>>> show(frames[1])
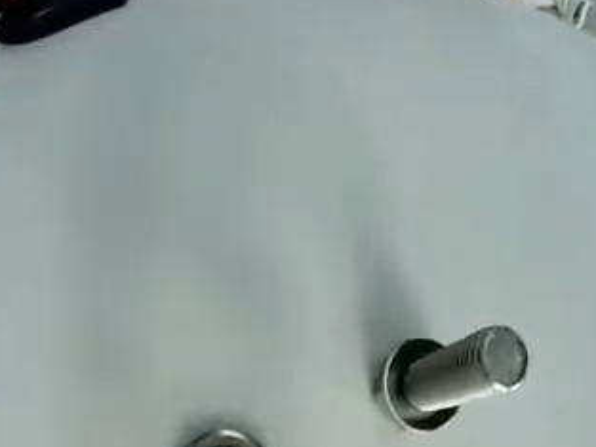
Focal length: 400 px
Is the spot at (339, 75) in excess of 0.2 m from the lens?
Yep
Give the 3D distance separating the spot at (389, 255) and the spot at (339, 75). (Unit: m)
0.122
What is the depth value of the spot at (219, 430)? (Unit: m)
0.129
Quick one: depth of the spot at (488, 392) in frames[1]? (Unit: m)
0.094
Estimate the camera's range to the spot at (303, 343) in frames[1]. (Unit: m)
0.152
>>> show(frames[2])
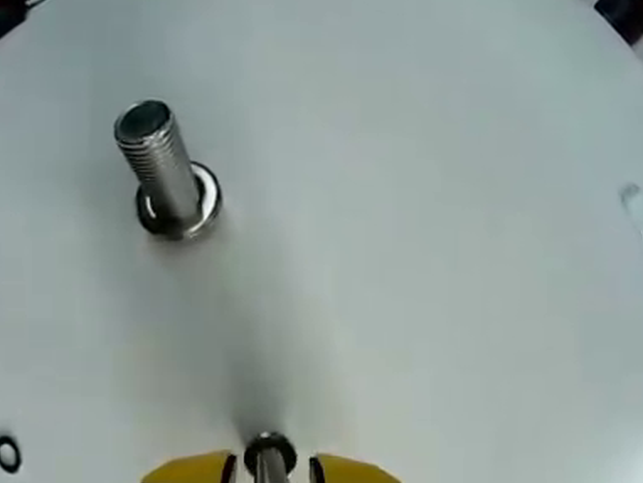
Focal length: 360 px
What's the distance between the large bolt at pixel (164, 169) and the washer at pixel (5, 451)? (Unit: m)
0.151
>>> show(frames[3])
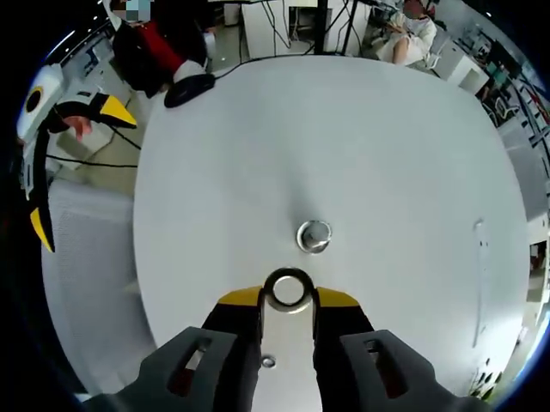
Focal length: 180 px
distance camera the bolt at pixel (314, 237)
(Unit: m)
0.135
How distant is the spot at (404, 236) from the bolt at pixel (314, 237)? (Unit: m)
0.148
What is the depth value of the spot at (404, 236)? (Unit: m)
0.196
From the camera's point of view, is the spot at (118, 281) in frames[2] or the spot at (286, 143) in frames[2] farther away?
spot at (286, 143) in frames[2]
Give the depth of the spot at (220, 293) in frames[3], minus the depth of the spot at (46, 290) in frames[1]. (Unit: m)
0.042
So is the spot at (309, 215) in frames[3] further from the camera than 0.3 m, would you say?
Nope
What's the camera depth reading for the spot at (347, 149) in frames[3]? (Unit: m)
0.228
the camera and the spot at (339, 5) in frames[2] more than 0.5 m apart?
Nope
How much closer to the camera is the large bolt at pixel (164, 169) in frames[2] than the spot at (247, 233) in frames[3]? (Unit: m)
0.102
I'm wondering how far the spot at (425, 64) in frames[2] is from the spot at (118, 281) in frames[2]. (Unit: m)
0.232
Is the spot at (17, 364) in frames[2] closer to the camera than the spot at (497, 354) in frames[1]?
Nope
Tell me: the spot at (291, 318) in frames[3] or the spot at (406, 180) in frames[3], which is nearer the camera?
spot at (291, 318) in frames[3]
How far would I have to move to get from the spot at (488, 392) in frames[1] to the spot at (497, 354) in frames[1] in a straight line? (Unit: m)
0.012
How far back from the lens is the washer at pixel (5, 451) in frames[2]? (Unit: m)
0.094
